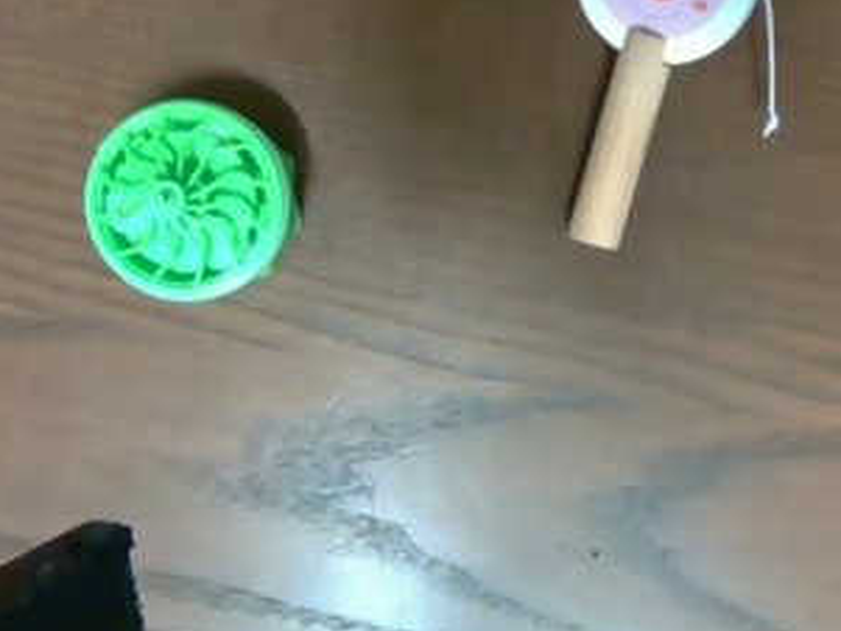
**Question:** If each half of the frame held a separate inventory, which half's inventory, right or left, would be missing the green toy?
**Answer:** Right

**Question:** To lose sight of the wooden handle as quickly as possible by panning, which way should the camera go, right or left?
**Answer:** Left

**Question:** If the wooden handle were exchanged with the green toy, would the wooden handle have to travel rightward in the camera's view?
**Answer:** No

